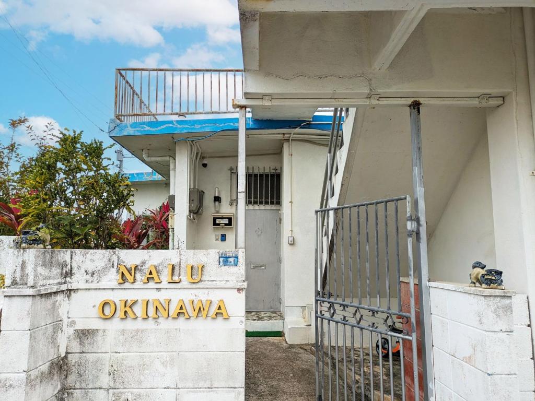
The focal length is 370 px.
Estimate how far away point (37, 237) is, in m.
2.896
